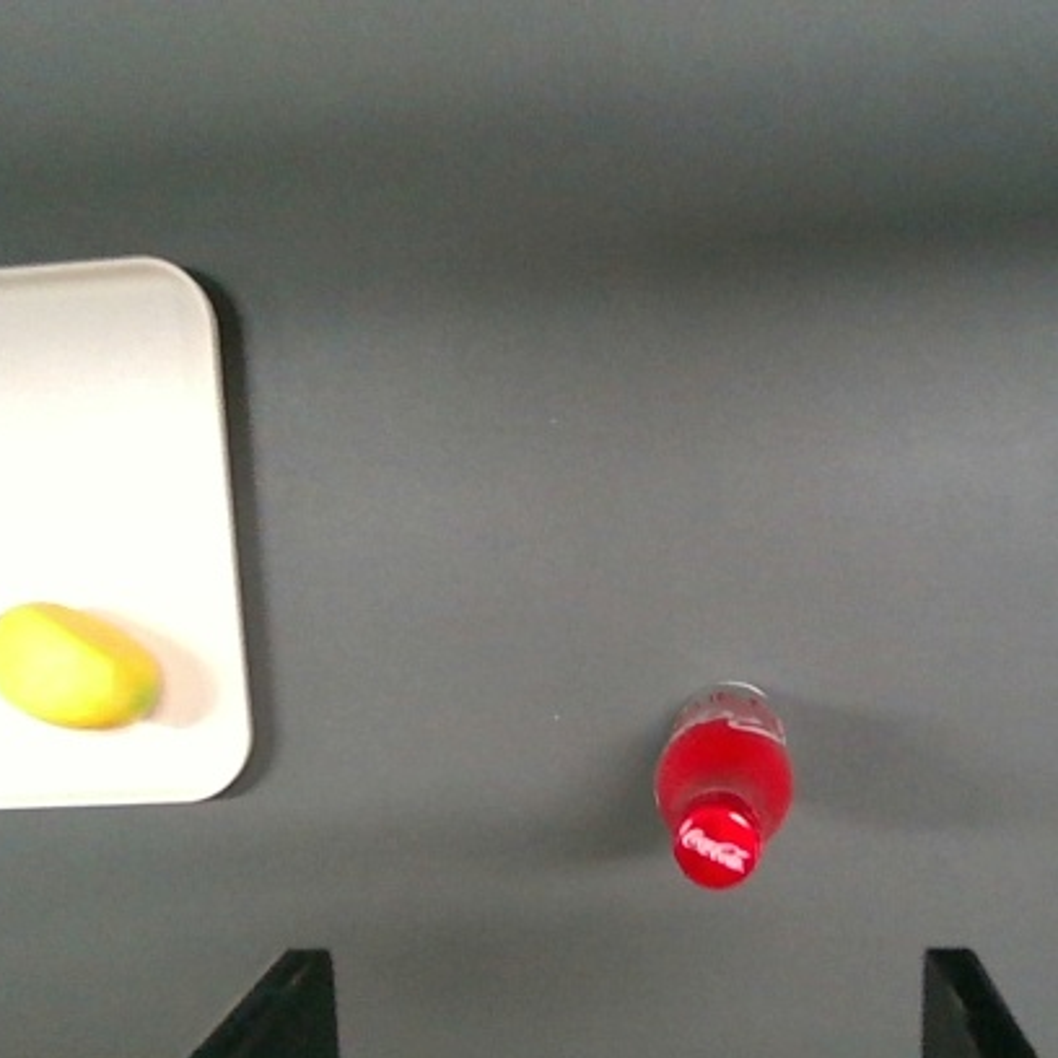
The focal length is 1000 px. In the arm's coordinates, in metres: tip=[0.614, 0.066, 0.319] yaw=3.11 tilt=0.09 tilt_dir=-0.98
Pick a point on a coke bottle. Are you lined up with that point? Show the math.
Coke bottle: at (724, 766)
Where the gripper would land: (688, 738)
Offset right in the image ~ 0.013 m
Offset up in the image ~ -0.004 m
Image right, in the arm's axes = (cos(yaw), sin(yaw)) = (cos(3.11), sin(3.11)) = (-1.000, 0.032)
Image up, in the arm's axes = (-sin(yaw), cos(yaw)) = (-0.032, -1.000)
Move = offset right * image right + offset up * image up = 0.013 * (-1.000, 0.032) + (-0.004) * (-0.032, -1.000) = (-0.013, 0.004) m
Target = tip + move = (0.614, 0.066) + (-0.013, 0.004) = (0.601, 0.070) m
Distance to move = sqrt((-0.013)**2 + 0.004**2) = 0.014 m
Lined up (within 0.02 m)? 0.014 < 0.02, so yes
